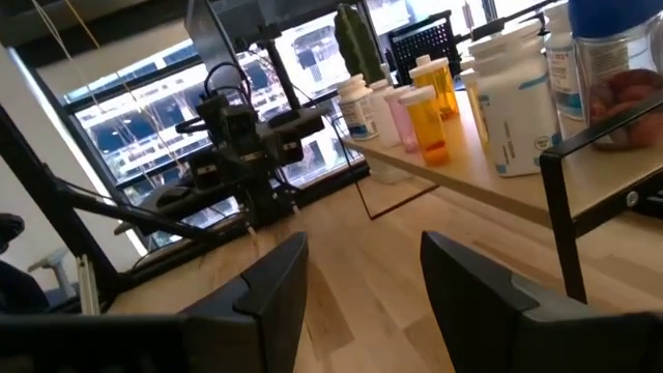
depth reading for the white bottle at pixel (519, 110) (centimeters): 18
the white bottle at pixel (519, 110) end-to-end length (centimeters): 8
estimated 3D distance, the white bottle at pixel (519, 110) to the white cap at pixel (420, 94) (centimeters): 8
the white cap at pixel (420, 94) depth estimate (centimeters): 25
